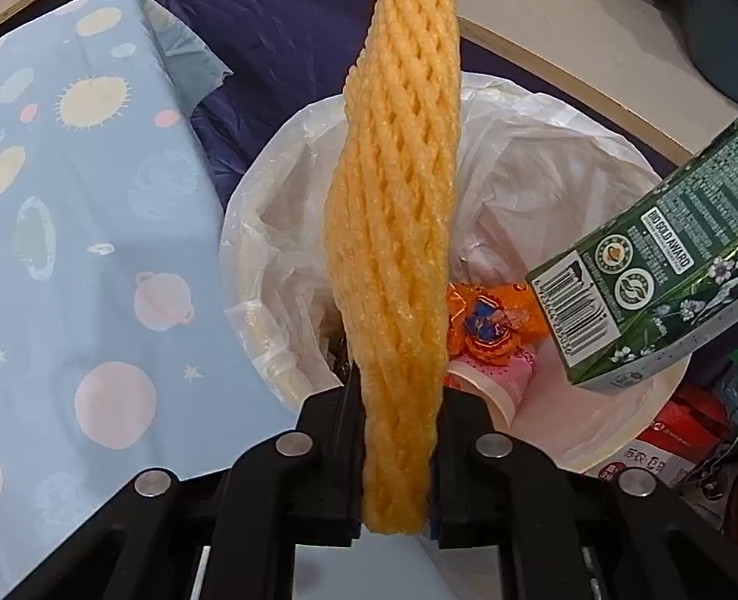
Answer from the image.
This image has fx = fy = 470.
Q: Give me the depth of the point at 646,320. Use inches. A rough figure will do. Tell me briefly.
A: The depth is 4 in.
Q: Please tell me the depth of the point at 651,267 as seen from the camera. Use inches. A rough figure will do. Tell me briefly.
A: 4 in from the camera.
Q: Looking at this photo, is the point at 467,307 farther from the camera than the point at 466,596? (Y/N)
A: Y
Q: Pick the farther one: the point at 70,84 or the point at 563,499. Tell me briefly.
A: Probably the point at 70,84.
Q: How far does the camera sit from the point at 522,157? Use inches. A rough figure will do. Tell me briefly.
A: About 12 in.
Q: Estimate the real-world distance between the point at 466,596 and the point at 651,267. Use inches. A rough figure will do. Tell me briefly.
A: Somewhere around 7 in.
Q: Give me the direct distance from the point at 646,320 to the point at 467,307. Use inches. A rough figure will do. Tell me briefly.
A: 10 in or so.
